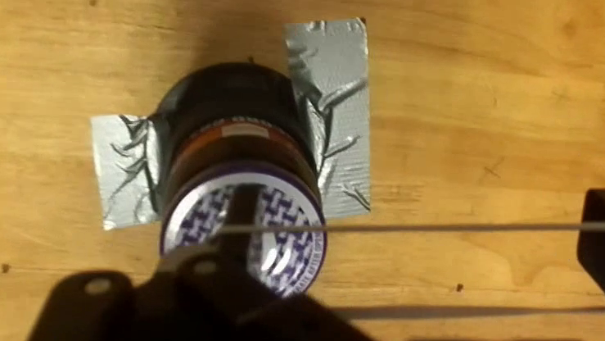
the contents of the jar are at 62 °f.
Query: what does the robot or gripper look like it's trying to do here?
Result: it looks like it's working on the jar's lid, maybe to grip or twist it.
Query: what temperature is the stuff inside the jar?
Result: it's at 62 °f.
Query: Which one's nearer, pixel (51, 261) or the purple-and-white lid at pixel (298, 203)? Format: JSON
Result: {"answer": "purple-and-white lid at pixel (298, 203)"}
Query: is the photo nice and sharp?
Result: not really, it's a bit soft and blurry, especially the dark parts near the camera.
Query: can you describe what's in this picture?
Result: a jar with a purple and white checked lid sits on a wooden surface, seen from above. it's in a dark round holder that's stuck down with strips of silver tape. dark gripper parts and a thin light-coloured line stretch across the lower part of the view.
